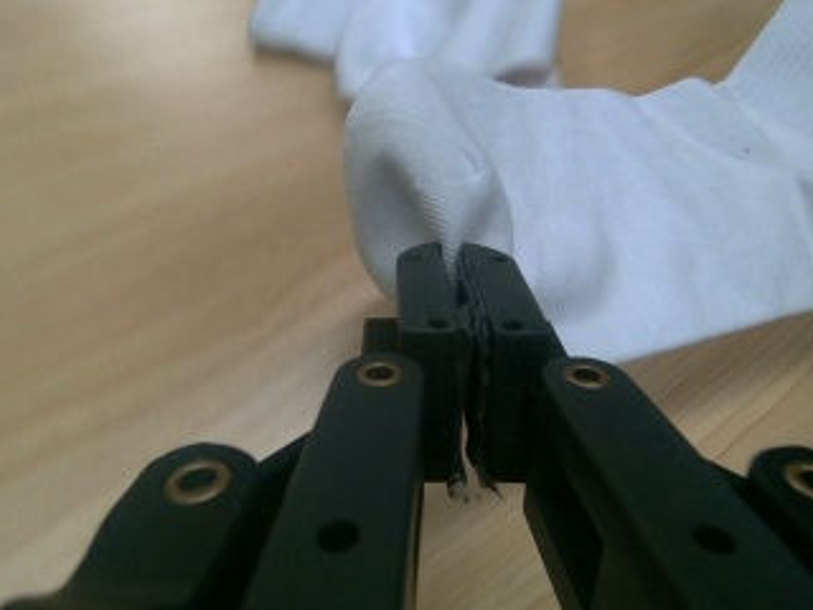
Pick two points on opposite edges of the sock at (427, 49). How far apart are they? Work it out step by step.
Real span ≈ 12.1 cm
Edge pixels: (273, 49), (555, 49)
Span in pixels = 555 − 273 = 282 px
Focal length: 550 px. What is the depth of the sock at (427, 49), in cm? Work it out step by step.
Depth = focal length × real span / span in pixels = 550 × 12.1 / 282 = 23.6 cm
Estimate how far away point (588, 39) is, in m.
0.263
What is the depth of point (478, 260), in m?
0.115
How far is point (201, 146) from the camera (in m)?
0.206
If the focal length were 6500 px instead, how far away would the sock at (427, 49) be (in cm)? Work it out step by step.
Depth = focal length × real span / span in pixels = 6500 × 12.1 / 282 = 278.9 cm
